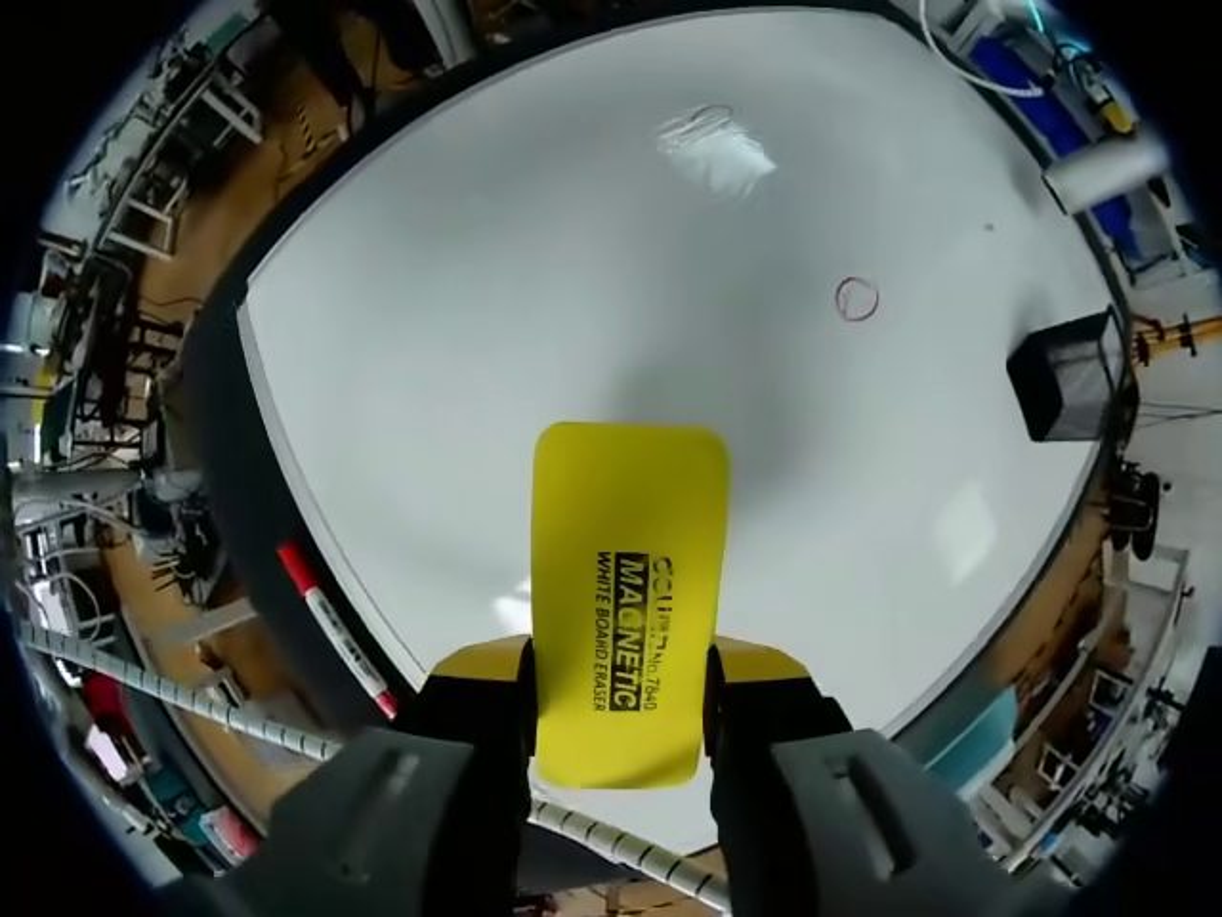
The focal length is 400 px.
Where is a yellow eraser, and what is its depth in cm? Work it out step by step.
Position in the image: (631, 511)
Endpoints: (532, 603), (714, 610)
Apparent size = √((714 - 532)² + (610 - 603)²) = 182 px
Real size ≈ 4.3 cm
Depth = focal length × real size / apparent size = 400 × 4.3 / 182 = 9.5 cm
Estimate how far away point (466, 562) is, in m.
0.20
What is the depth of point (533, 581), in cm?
9.0
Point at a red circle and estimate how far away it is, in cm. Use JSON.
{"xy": [850, 285], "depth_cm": 19.0}
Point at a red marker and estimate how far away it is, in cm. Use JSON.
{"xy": [363, 669], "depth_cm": 19.9}
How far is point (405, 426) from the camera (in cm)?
20.0
